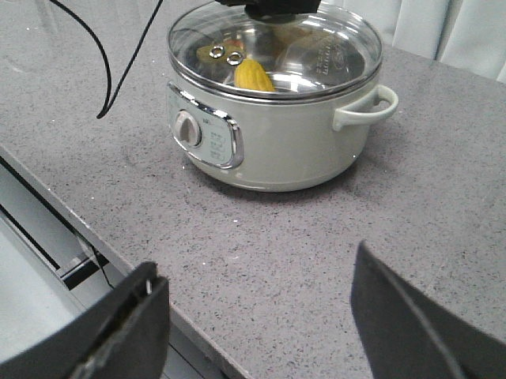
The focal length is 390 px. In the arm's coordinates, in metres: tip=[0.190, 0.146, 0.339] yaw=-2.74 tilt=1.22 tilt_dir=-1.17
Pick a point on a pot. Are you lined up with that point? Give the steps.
Pot: at (277, 134)
Going straight down, the gripper lands: below the image
Error right in the image ≈ 0.022 m
Error up in the image ≈ 0.248 m
Image right, in the arm's axes = (cos(yaw), sin(yaw)) = (cos(-2.74), sin(-2.74)) = (-0.920, -0.391)
Image up, in the arm's axes = (-sin(yaw), cos(yaw)) = (0.391, -0.920)
Move = error right × image right + error up × image up = 0.022 × (-0.920, -0.391) + 0.248 × (0.391, -0.920) = (0.077, -0.237) m
New position = tip + move = (0.190, 0.146) + (0.077, -0.237) = (0.267, -0.091) m
Length of the move = √(0.077² + (-0.237)²) = 0.249 m
Lined up (within 0.02 m)? 0.249 ≥ 0.02, so no
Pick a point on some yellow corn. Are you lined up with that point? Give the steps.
Yellow corn: at (253, 76)
Going straight down, the gripper lands: below the image
Error right in the image ≈ -0.001 m
Error up in the image ≈ 0.379 m
Image right, in the arm's axes = (cos(yaw), sin(yaw)) = (cos(-2.74), sin(-2.74)) = (-0.920, -0.391)
Image up, in the arm's axes = (-sin(yaw), cos(yaw)) = (0.391, -0.920)
Move = error right × image right + error up × image up = -0.001 × (-0.920, -0.391) + 0.379 × (0.391, -0.920) = (0.149, -0.348) m
New position = tip + move = (0.190, 0.146) + (0.149, -0.348) = (0.339, -0.202) m
Length of the move = √(0.149² + (-0.348)²) = 0.379 m
Lined up (within 0.02 m)? 0.379 ≥ 0.02, so no
